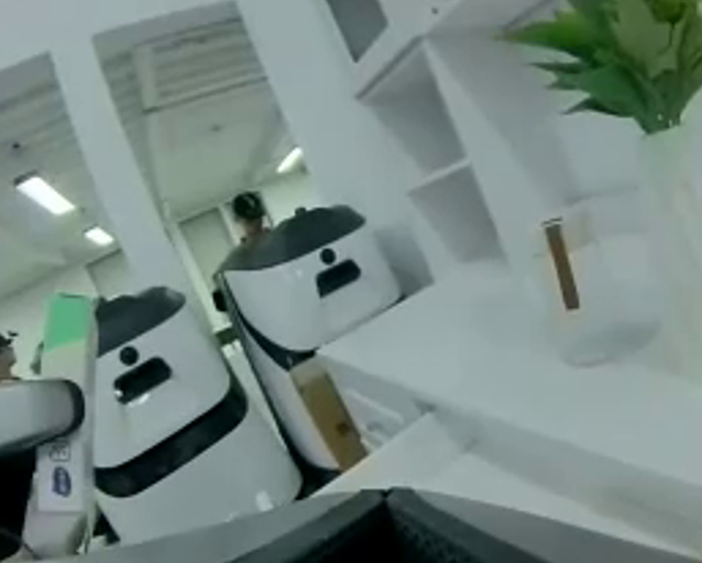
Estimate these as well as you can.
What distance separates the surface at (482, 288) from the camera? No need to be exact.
32 inches
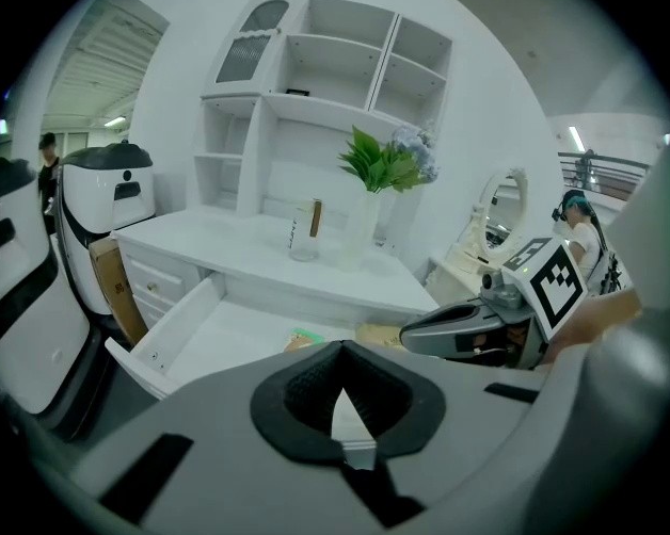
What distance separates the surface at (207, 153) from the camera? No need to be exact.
19 inches
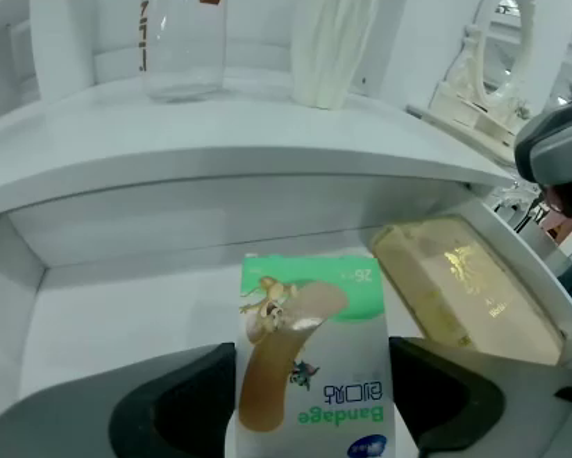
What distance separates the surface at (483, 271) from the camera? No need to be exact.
6 inches
